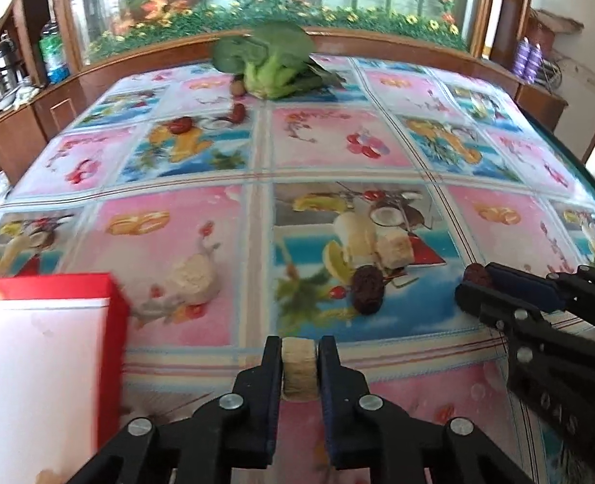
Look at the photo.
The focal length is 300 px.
I need to know if pixel (390, 286) is closer than 40cm to the camera. yep
If you measured straight from pixel (249, 476) to pixel (47, 327) with a ruler, what would you get? Tell me briefly. It comes to 14.5cm.
Measure how far pixel (249, 405) and pixel (390, 286) are from each other. Tell me briefly. They're about 11.1cm apart.
Let me know the depth of pixel (249, 476). Tell me briefly. Estimated at 9.4cm.
Depth estimate for pixel (206, 180), please. Tell me briefly. Approximately 22.2cm.
dist pixel (206, 180) to pixel (376, 383)? Tell me briefly. That's roughly 18.5cm.
depth from camera for pixel (47, 327)
Tell me briefly. 12.8cm, roughly.
